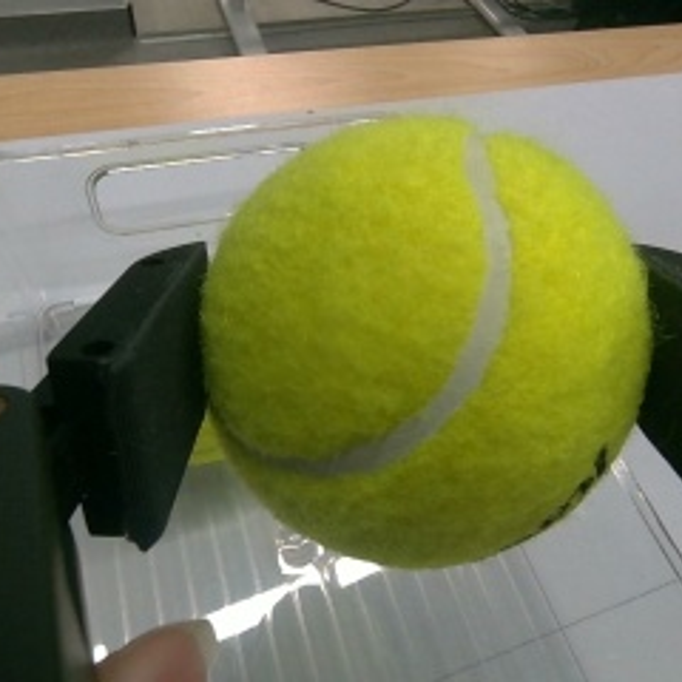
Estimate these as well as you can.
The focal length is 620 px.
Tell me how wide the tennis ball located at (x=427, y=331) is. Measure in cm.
approximately 6.5 cm
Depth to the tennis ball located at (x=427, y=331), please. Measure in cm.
approximately 7.6 cm
